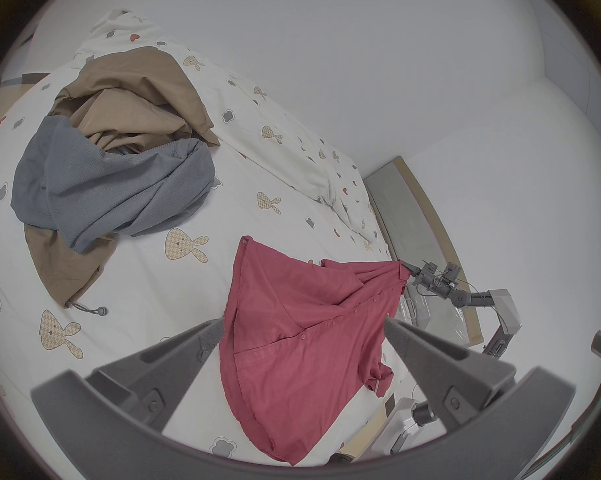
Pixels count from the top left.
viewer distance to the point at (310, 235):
551 millimeters.
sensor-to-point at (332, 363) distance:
369 millimeters.
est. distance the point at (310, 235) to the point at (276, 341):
336 millimeters.
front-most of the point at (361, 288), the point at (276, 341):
The point at (276, 341).
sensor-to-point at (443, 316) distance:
805 millimeters.
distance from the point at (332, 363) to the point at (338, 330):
88 millimeters.
